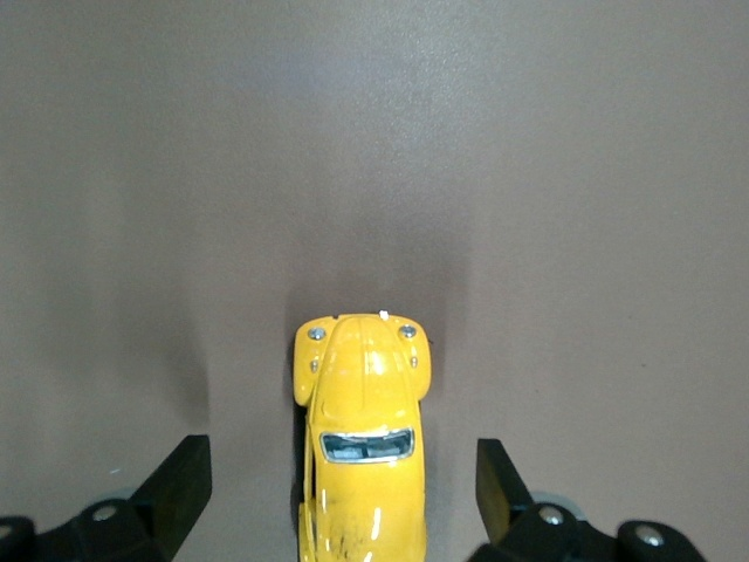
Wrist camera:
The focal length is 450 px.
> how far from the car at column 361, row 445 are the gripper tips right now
About 26 mm
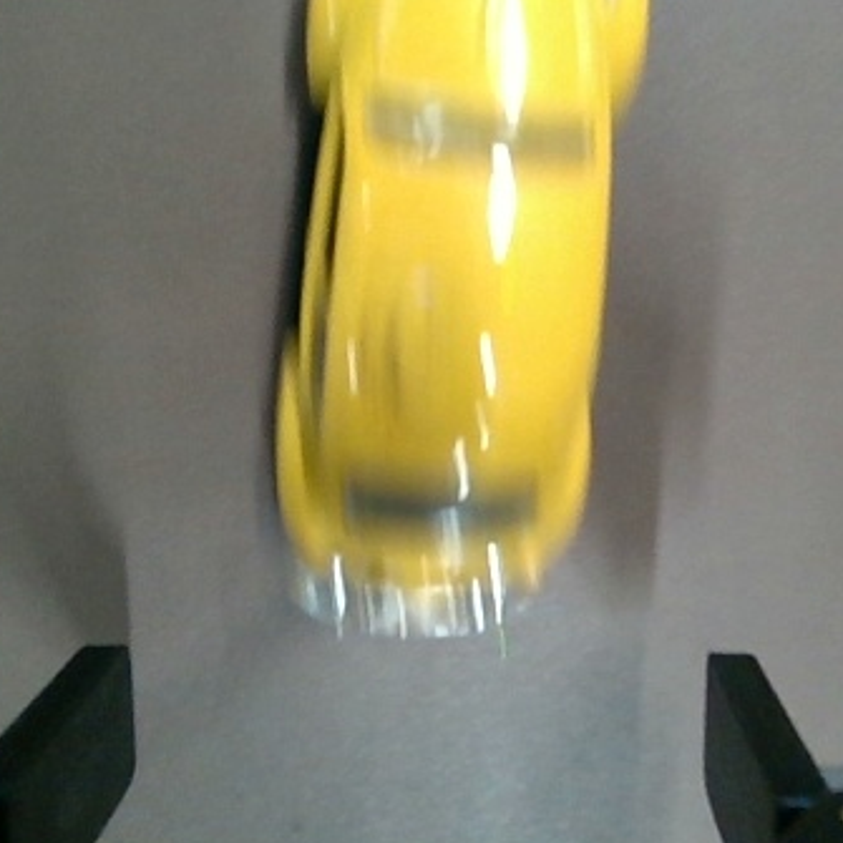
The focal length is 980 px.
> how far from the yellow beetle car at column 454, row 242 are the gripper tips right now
About 80 mm
